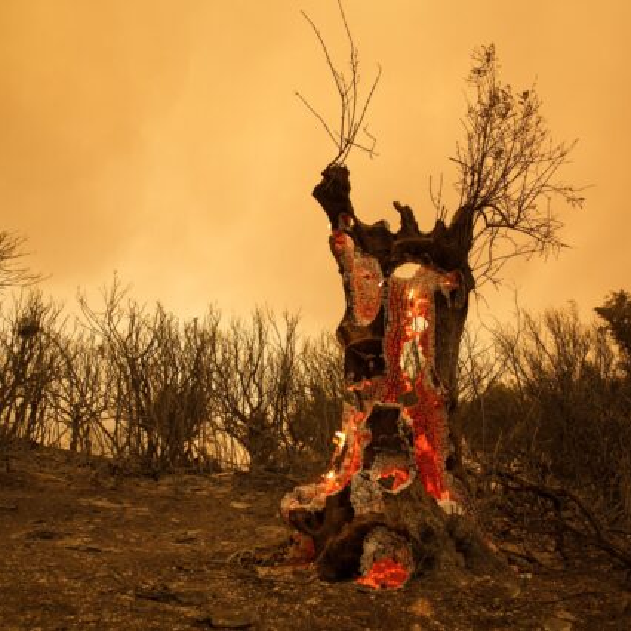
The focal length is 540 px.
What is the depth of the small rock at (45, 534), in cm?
539.8
